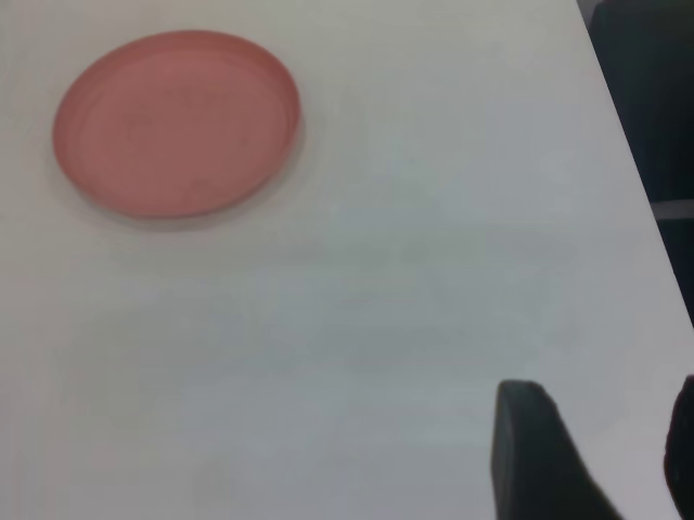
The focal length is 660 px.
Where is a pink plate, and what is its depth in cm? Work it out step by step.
Location: (177, 125)
Edges: (54, 124), (297, 124)
Size in the image = 297 - 54 = 243 px
True size: about 20.0 cm
Distance = focal length * true size / size in the image = 660 * 20.0 / 243 = 54.3 cm
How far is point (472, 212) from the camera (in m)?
0.519
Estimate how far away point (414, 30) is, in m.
0.623
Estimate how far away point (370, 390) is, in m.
0.447
